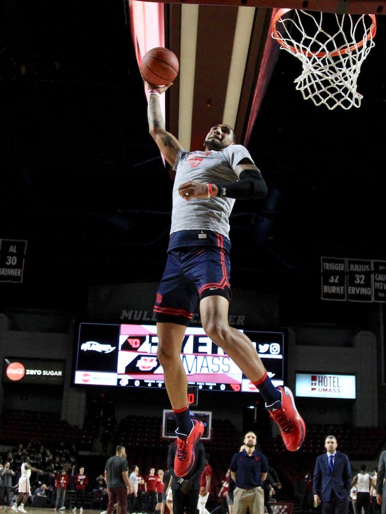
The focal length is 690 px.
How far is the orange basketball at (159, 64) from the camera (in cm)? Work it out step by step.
Edges: (159, 46), (159, 86)
Real size ≈ 25.1 cm
Size in pixels = 86 − 46 = 40 px
Depth = focal length × real size / size in pixels = 690 × 25.1 / 40 = 433.0 cm
